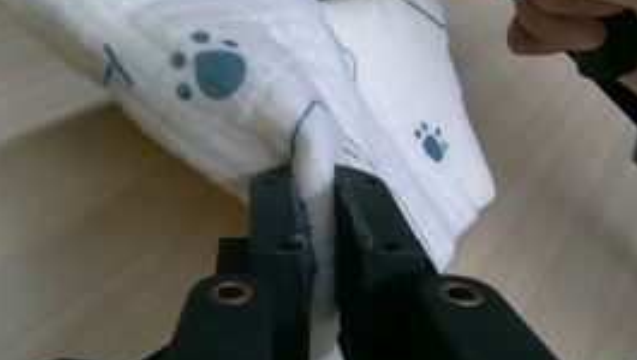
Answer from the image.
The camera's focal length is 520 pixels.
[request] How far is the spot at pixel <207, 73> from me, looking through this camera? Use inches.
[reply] Roughly 3.8 in.
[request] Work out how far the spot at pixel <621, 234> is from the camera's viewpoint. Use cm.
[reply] 31.9 cm.
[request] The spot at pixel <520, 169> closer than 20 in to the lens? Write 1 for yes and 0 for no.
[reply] 1
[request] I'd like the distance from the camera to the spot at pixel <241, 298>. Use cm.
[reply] The depth is 6.8 cm.
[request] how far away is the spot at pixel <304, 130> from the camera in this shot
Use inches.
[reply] About 3.9 in.
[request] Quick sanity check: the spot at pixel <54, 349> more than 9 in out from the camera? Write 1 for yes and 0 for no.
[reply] 0
